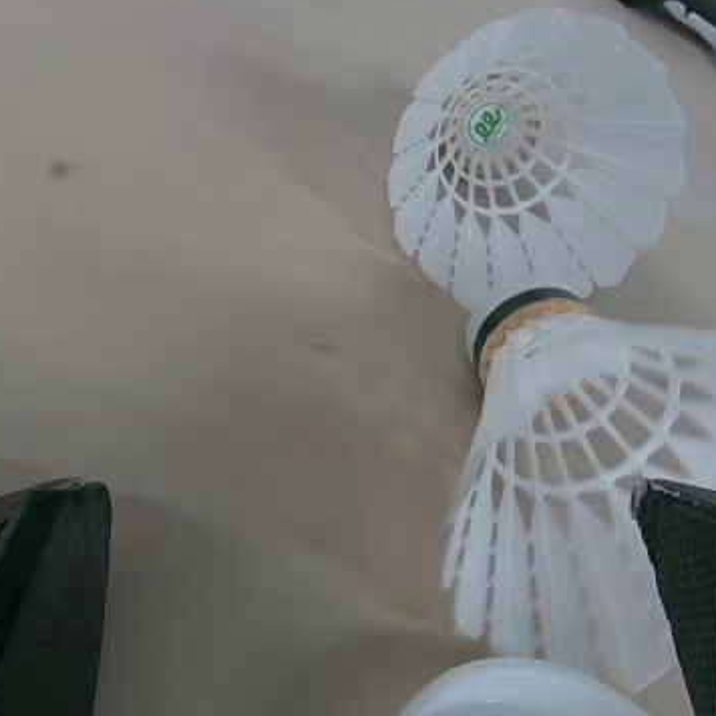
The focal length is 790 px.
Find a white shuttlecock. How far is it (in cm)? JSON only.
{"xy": [538, 149], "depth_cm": 17.4}
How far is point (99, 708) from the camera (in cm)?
9.0
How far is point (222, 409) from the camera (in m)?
0.124
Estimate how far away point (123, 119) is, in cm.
15.7
